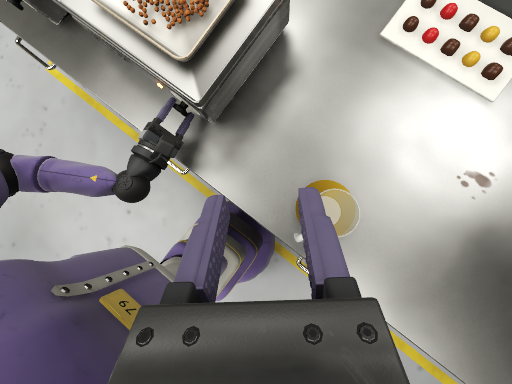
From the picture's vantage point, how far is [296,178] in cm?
49.6

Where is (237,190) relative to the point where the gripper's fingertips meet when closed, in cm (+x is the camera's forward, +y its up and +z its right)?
(37.9, 0.9, -4.4)

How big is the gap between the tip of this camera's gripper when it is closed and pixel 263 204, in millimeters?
371

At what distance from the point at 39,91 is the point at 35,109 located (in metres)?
0.126

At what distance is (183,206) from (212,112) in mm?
1038

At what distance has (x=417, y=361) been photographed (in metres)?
1.219

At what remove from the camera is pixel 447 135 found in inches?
18.40

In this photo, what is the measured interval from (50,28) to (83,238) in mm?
1272

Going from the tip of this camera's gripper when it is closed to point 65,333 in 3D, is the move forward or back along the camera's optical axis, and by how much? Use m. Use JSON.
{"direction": "forward", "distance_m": 0.067}

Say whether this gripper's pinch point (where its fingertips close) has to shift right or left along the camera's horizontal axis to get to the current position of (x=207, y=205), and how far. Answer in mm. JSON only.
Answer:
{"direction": "left", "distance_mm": 29}

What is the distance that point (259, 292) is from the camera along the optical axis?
52.49 inches

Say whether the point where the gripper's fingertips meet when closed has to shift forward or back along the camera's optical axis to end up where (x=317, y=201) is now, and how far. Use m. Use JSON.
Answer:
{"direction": "back", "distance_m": 0.019}

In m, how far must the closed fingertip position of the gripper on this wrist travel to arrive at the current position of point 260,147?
0.393

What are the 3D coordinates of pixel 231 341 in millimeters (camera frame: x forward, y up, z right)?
(59, -38, -6)

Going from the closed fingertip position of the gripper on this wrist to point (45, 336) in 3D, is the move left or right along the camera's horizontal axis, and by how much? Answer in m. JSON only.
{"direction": "left", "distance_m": 0.170}

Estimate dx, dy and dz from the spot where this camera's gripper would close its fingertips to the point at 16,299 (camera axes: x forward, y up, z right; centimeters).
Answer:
(6.7, -8.5, -20.6)

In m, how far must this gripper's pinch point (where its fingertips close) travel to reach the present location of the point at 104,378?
0.201

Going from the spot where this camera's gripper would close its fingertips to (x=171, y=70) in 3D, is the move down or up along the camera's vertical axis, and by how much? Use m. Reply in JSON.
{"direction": "up", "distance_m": 0.224}

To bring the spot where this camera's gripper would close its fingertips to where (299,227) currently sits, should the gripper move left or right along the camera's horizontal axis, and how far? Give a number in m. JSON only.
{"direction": "right", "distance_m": 0.087}

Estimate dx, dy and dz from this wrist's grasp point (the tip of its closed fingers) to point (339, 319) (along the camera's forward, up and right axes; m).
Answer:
(-0.070, -0.027, 0.018)
